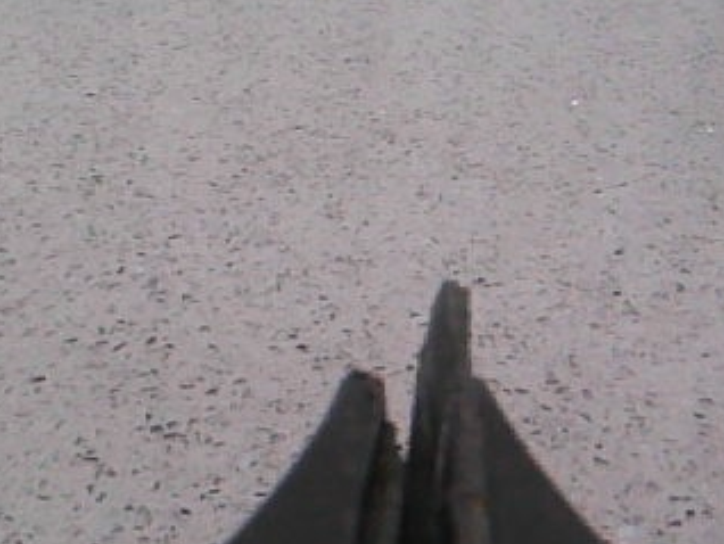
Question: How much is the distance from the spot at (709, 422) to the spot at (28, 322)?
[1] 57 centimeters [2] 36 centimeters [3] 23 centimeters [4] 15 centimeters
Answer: 4

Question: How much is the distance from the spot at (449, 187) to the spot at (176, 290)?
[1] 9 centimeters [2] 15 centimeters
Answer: 1

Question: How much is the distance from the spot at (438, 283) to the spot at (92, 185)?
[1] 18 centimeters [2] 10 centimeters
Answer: 2

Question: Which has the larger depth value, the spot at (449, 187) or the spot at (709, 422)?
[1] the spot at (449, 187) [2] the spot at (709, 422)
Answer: 1

